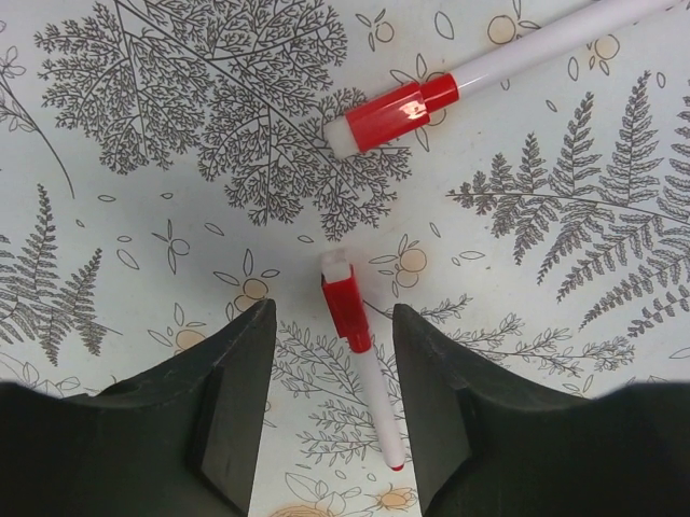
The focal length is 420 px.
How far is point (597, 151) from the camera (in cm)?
14.2
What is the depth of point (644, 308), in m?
0.17
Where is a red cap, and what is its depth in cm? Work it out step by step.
Position in the image: (399, 112)
Opposite edges: (352, 133), (456, 85)
Size in the image = sqrt((456 - 352)^2 + (133 - 85)^2) = 115 px
Real size: about 3.4 cm
Depth = focal length * real size / size in the image = 420 * 3.4 / 115 = 12.4 cm
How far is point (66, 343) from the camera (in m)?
0.17
